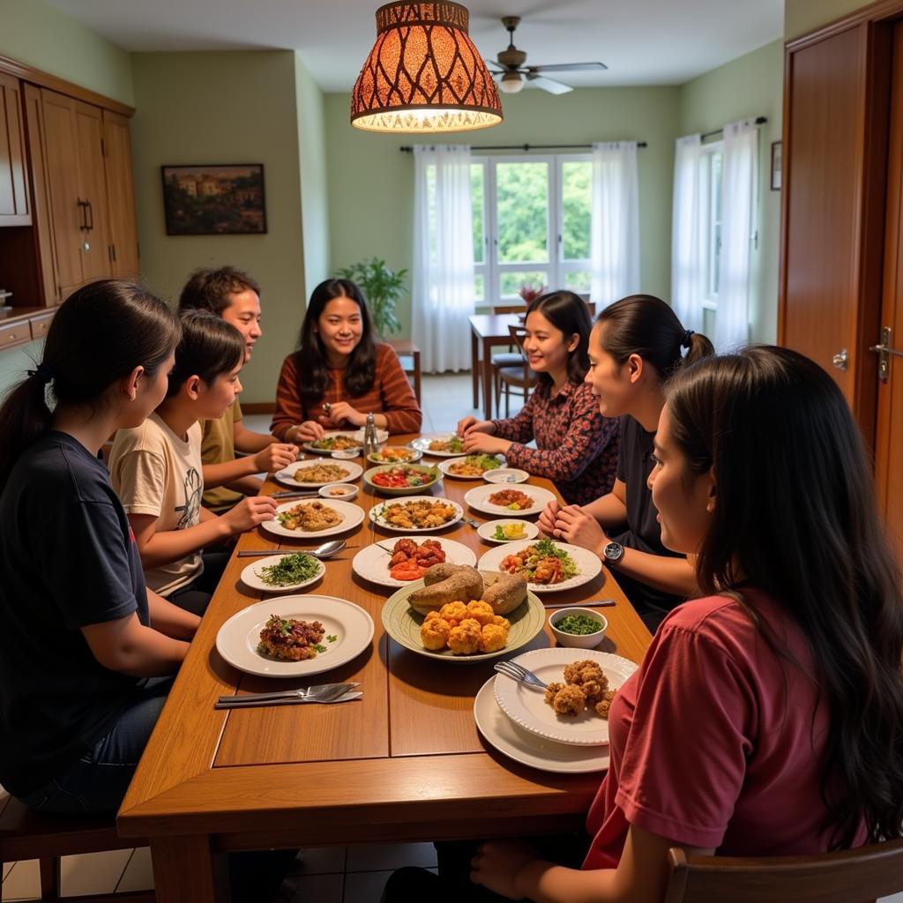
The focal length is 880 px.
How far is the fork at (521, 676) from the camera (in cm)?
131.0
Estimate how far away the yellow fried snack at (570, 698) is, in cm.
123.3
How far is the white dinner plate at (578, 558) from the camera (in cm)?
182.3
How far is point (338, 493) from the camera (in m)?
2.447
